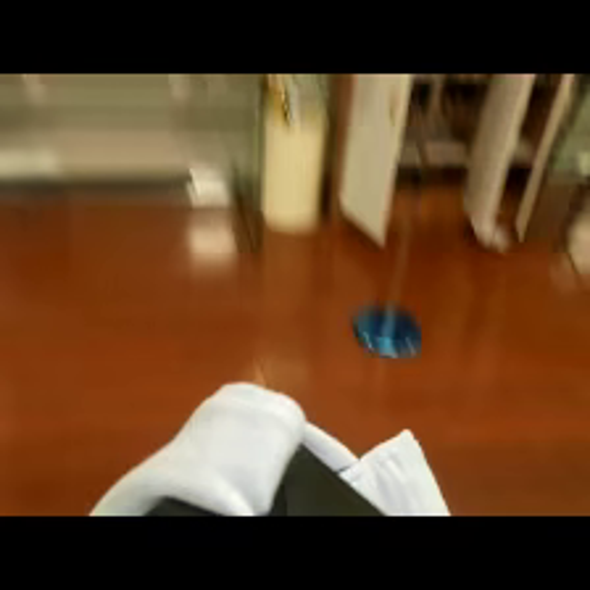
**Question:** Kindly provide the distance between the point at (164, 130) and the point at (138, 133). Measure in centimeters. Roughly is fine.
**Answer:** 4 cm.

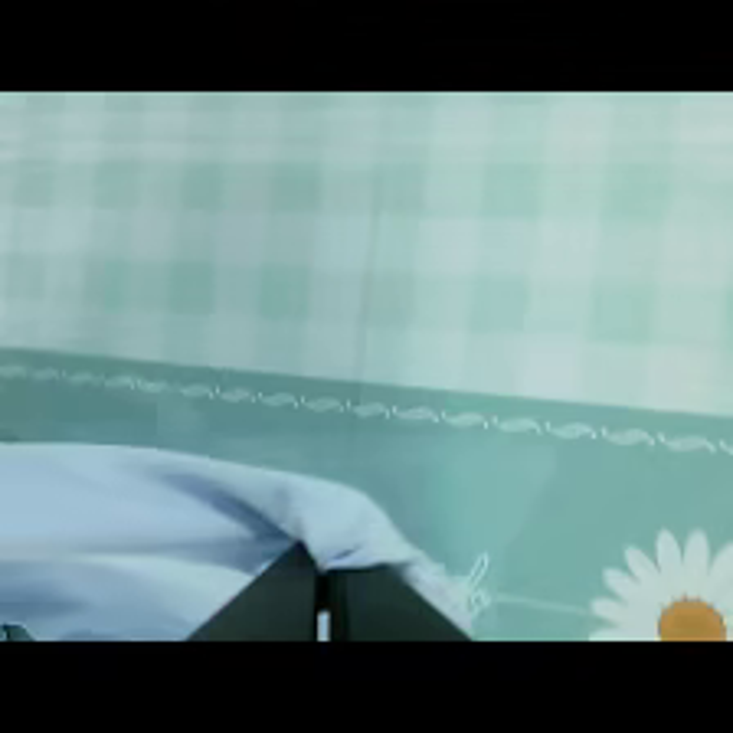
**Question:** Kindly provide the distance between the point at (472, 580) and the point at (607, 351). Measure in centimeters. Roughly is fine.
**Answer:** 18 cm.

